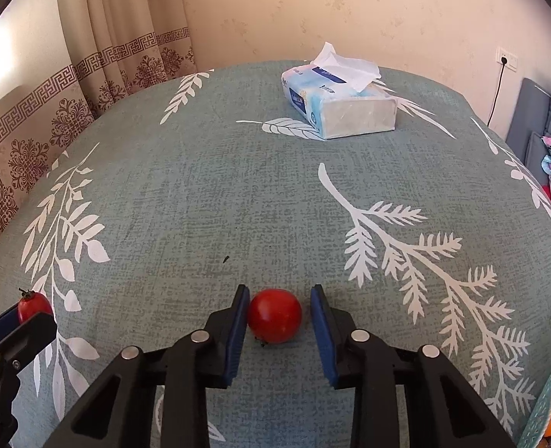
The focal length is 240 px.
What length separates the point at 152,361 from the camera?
66 millimetres

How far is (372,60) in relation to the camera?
2.486ft

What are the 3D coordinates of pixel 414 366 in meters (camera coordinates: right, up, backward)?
(0.049, -0.049, -0.060)

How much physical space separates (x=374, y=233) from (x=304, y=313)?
0.069 metres

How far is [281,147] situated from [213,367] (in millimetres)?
188

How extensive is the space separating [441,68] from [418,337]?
1176 millimetres

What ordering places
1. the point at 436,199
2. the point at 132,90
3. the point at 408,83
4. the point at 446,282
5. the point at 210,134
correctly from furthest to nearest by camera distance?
the point at 132,90
the point at 408,83
the point at 210,134
the point at 436,199
the point at 446,282

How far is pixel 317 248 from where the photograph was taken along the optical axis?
143 mm

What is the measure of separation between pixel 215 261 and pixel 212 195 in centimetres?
6.1

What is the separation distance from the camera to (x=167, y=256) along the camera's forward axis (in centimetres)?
15.1

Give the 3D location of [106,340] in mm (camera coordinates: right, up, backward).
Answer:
(-113, -76, -113)

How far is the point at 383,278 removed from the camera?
4.93 inches

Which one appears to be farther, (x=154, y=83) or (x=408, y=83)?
(x=154, y=83)

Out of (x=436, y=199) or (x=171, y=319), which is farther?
(x=436, y=199)

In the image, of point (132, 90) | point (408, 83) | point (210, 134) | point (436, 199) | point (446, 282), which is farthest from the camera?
point (132, 90)

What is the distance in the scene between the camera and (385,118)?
0.208m

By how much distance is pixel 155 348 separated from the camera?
0.111m

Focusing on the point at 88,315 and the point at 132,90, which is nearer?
the point at 88,315

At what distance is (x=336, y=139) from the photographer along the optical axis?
21.4cm

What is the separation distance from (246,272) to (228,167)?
102 mm

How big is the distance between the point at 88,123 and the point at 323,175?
1.840 feet

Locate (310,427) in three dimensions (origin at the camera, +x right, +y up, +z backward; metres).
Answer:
(0.017, -0.096, -0.080)

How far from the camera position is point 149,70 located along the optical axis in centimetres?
53.4
